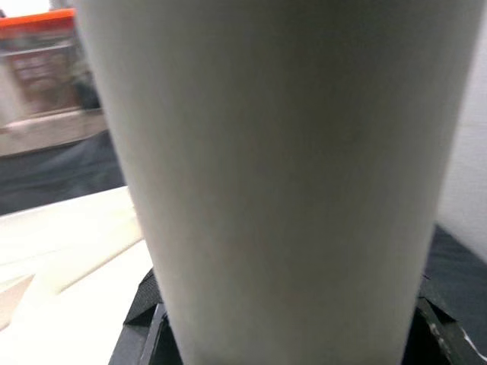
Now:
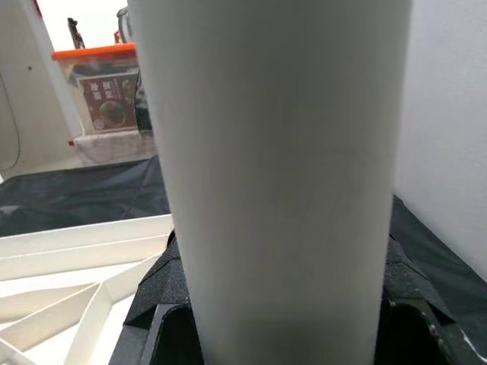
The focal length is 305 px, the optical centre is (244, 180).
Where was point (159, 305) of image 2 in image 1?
on the gripper
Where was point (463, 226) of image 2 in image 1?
hidden
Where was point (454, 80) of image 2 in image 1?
hidden
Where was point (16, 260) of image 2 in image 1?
out of view
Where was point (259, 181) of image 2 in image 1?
out of view
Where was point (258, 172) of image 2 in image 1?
out of view
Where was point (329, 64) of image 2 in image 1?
out of view
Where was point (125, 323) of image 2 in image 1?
on the gripper
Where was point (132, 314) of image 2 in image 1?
on the gripper
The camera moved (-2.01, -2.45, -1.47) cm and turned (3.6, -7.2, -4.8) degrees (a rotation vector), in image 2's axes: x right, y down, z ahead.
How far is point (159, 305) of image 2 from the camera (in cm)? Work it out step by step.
Match in image 1: it moves with the camera, so can't triangulate
Depth ≈ 6.2 cm
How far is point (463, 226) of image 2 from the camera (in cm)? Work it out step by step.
Match in image 1: hidden, so can't triangulate
Depth ≈ 37.9 cm
